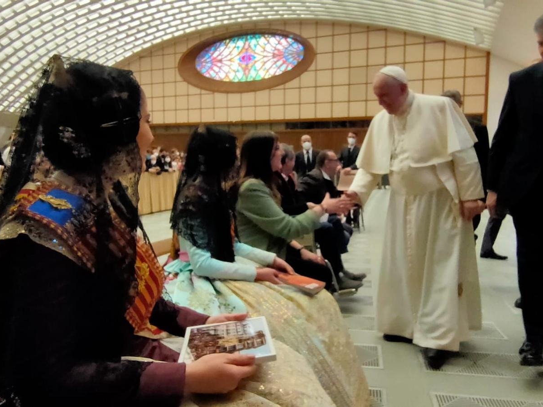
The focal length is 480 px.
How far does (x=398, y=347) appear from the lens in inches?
101

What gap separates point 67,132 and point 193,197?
0.95 m

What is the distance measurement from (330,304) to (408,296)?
90 cm

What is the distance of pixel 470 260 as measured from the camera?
7.89ft

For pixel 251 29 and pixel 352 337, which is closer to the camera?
pixel 352 337

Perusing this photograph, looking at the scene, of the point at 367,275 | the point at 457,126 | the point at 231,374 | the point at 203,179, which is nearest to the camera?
the point at 231,374

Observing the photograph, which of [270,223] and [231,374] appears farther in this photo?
[270,223]

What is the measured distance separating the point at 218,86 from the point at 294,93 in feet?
10.1

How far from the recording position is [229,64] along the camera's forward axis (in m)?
19.0

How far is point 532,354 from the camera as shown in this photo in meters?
2.20

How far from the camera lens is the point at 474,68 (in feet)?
50.0

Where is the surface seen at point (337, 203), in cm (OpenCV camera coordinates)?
(35, 0, 250)

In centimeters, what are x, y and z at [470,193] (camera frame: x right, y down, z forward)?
(99, -5, 233)

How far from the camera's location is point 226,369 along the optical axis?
0.92 m

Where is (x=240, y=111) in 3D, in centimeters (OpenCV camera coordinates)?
(-117, -357, 1866)

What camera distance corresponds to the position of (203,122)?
19.8 metres

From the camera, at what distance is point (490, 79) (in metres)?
15.0

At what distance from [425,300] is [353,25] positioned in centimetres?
1599

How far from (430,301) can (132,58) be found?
20.3 meters

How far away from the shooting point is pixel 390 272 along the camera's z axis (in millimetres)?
2570

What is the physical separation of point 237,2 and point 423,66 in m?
6.56

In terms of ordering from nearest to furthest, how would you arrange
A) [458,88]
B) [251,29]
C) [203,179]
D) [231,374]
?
[231,374] < [203,179] < [458,88] < [251,29]

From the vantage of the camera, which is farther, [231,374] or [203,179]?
[203,179]
